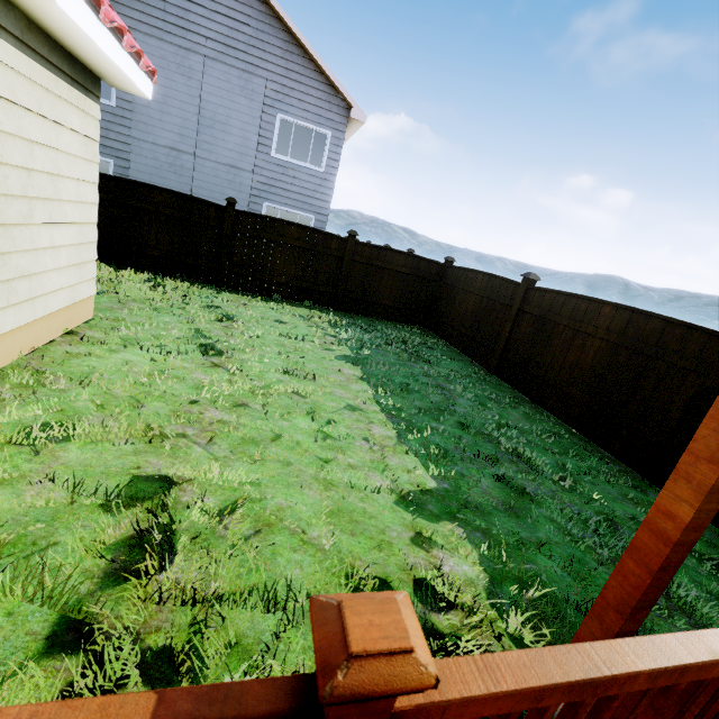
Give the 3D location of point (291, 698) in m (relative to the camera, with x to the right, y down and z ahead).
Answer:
(-0.11, 0.55, 0.58)

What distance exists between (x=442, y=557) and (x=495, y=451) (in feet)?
6.07

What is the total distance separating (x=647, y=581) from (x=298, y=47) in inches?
637

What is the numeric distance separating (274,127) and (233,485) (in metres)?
14.0

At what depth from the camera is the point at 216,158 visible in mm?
12891

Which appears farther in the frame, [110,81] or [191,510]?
[110,81]

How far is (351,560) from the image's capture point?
2387 millimetres

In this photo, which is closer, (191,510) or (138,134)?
(191,510)

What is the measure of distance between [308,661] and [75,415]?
276 cm

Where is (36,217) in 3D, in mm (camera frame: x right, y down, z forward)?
(-3248, -1429, 3615)

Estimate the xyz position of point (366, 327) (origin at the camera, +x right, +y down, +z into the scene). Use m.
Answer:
(0.18, -0.80, 8.95)

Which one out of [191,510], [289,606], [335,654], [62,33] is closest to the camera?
[335,654]

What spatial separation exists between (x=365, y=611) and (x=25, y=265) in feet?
15.3

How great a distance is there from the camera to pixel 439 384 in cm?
634

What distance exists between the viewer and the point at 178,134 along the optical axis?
12383 millimetres

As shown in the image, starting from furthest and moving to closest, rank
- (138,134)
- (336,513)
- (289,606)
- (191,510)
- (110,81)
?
(138,134) > (110,81) > (336,513) > (191,510) > (289,606)

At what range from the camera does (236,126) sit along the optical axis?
12.7m

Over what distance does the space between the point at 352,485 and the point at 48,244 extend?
412 cm

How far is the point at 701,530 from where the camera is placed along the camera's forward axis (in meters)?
1.45

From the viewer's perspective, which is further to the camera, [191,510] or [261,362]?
[261,362]

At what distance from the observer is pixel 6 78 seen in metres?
2.96

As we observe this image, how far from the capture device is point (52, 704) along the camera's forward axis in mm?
506

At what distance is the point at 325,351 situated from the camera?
655 centimetres
